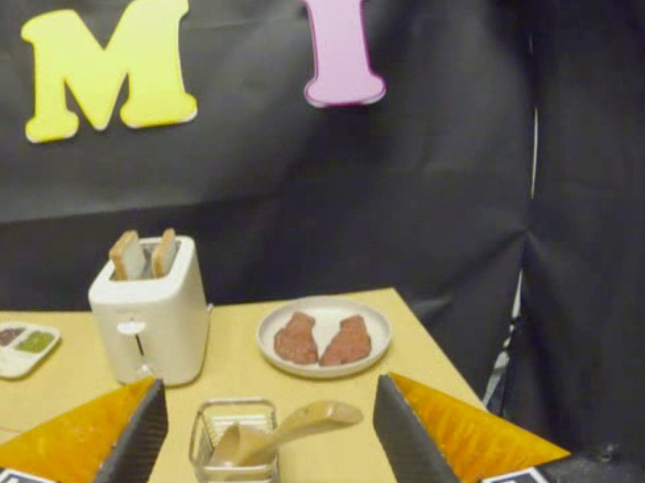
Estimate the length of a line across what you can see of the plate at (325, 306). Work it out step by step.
Real size: about 19.8 cm
Edge pixels: (257, 337), (389, 337)
Size in pixels = 389 - 257 = 132 px
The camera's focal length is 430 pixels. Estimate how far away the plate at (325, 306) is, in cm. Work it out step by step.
Depth = focal length * real size / size in pixels = 430 * 19.8 / 132 = 64.5 cm
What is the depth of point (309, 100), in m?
0.802
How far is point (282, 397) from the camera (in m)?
0.491
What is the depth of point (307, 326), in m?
0.633
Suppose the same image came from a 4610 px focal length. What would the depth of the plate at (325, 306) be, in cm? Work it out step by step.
Depth = focal length * real size / size in pixels = 4610 * 19.8 / 132 = 691.5 cm
